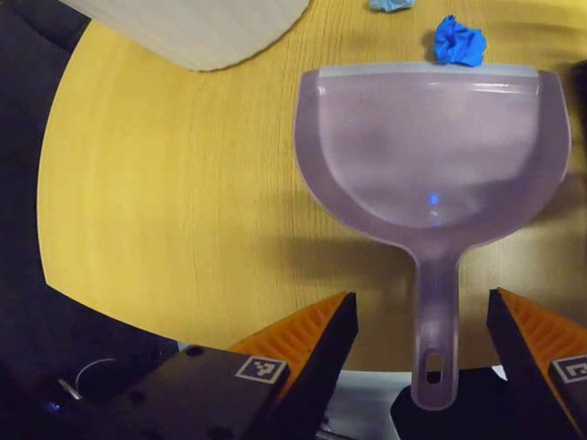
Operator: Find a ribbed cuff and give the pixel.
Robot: This photo doesn't show any ribbed cuff.
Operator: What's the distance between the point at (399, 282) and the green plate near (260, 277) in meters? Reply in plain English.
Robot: I'd need a view that shows the green plate, and this one doesn't.
